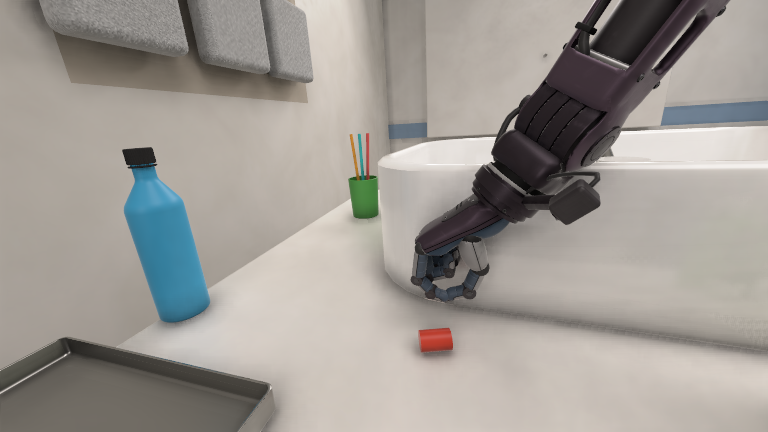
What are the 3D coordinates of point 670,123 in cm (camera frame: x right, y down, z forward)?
(194.3, -62.7, 200.2)

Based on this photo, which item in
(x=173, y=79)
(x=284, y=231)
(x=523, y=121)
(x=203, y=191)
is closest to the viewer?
(x=523, y=121)

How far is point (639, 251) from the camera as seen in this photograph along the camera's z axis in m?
0.29

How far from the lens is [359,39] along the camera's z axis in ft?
6.20

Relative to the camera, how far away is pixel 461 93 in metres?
2.22

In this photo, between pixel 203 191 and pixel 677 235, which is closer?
pixel 677 235

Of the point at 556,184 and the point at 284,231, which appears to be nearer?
the point at 556,184

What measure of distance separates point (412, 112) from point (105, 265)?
7.394 ft

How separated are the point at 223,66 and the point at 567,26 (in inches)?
84.16

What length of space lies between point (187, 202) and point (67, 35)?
39.4cm

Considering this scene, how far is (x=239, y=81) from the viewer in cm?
95.2

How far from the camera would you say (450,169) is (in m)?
0.33

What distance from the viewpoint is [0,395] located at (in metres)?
0.28

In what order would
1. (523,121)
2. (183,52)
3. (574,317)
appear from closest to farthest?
(523,121) < (574,317) < (183,52)

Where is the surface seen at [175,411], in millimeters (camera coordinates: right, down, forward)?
(-181, 169, 256)

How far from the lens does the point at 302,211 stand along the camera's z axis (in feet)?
4.34

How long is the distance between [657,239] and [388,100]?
2.45m

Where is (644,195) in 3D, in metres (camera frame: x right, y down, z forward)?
(0.241, -0.019, 0.274)

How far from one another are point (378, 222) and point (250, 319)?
396 millimetres

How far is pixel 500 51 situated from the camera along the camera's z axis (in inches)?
81.44

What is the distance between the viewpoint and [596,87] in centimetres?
20.5

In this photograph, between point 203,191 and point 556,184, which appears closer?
point 556,184

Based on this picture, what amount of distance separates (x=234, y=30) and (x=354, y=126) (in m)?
1.07
